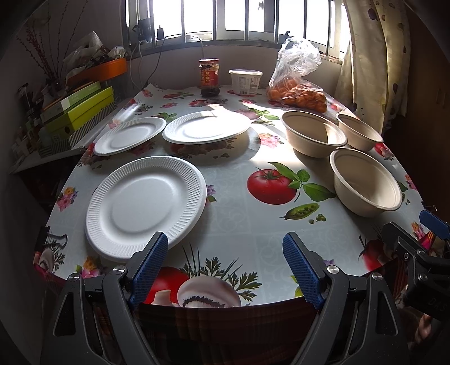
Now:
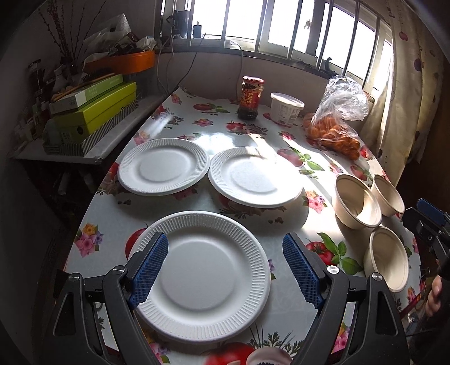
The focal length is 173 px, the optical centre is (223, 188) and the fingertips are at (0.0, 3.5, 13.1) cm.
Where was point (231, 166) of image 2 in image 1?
[185, 126]
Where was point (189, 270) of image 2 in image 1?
[135, 201]
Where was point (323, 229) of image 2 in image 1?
[277, 160]
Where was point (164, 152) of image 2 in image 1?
[132, 129]
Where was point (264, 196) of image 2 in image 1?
[209, 138]
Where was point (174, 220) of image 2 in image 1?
[128, 166]
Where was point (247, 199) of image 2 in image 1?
[192, 141]
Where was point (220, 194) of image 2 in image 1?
[170, 143]
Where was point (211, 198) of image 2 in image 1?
[164, 149]
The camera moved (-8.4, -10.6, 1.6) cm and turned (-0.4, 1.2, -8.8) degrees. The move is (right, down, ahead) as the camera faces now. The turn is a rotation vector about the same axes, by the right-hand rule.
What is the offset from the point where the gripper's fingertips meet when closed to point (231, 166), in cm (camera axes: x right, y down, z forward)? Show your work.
In image 1: (185, 126)
Lens distortion: too large to triangulate
Estimated depth: about 33.7 cm
Right of the camera: about 1.4 cm
Down from the camera: about -4.2 cm
Offset = (right, down, depth) - fingertips = (1.4, -4.2, 33.7) - (0.0, 3.5, 13.1) = (1.4, -7.7, 20.6) cm
Between the fingers? no
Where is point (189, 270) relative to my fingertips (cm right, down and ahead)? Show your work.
In image 1: (135, 201)
Lens distortion: too large to triangulate
Estimated depth: about 19.5 cm
Right of the camera: about -4.3 cm
Down from the camera: about 10.3 cm
Offset = (right, down, depth) - fingertips = (-4.3, 10.3, 19.5) - (0.0, 3.5, 13.1) = (-4.3, 6.8, 6.4) cm
Between the fingers? no
